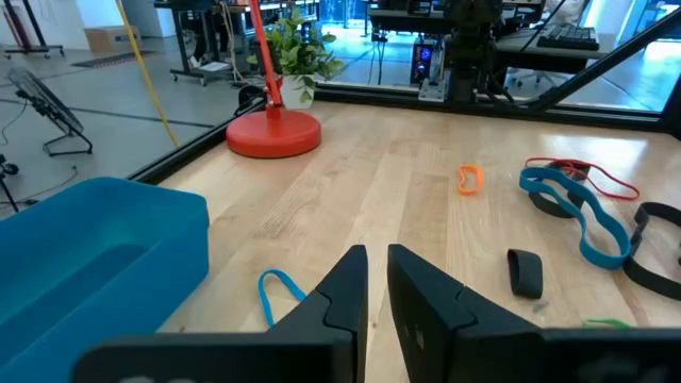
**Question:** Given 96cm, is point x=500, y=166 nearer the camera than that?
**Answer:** Yes.

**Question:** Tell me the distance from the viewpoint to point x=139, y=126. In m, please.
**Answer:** Roughly 2.941m.

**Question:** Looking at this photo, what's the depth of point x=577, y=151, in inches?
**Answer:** Roughly 20.6in.

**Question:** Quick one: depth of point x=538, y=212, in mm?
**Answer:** Roughly 380mm.

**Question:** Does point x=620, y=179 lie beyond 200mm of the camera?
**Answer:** Yes.

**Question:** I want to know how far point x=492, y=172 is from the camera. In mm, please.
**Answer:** Roughly 461mm.

